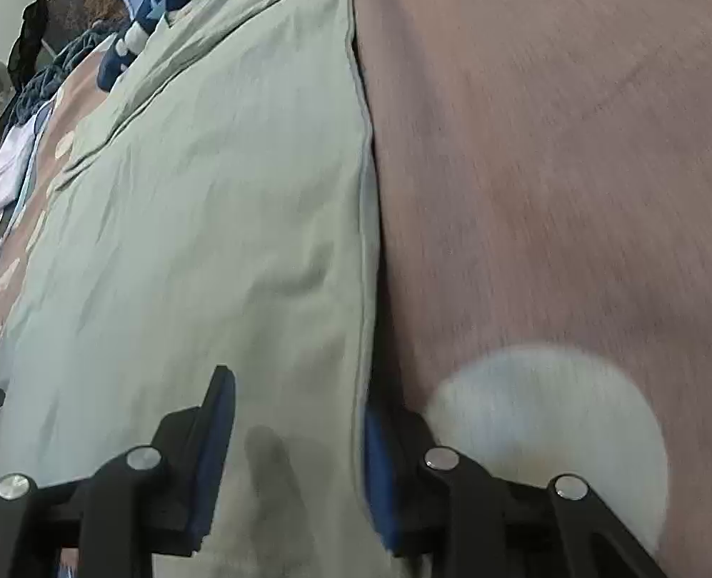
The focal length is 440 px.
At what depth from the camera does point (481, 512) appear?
6.6 centimetres

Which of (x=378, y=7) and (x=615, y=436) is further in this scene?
(x=378, y=7)

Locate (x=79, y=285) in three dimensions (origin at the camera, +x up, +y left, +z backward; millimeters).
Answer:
(1, 195, -270)

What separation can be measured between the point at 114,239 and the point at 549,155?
25.9cm

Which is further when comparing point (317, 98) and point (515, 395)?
point (317, 98)

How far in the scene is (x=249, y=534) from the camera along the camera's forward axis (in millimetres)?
117

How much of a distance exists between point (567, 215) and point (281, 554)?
119 mm

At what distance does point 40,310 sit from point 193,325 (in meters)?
0.25

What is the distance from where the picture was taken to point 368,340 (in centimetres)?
11.9

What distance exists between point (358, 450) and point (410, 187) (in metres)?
0.08

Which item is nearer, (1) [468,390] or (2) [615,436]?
(2) [615,436]

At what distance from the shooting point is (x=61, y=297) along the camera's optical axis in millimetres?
286

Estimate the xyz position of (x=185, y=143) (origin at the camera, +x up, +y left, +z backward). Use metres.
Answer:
(0.090, 0.103, -0.246)

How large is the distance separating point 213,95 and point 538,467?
259mm

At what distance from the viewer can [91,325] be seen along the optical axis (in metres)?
0.23

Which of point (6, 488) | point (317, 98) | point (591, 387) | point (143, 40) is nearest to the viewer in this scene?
point (6, 488)

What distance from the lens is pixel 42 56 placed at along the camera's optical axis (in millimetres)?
1177

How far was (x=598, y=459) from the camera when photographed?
77mm

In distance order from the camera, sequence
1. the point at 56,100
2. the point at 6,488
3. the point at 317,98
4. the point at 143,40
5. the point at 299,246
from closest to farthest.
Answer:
the point at 6,488
the point at 299,246
the point at 317,98
the point at 143,40
the point at 56,100

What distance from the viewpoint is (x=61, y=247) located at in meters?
0.34

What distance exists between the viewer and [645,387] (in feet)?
0.24

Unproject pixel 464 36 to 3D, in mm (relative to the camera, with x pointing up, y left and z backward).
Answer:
(88, -41, -134)

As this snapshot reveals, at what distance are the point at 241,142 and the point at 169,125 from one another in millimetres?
104
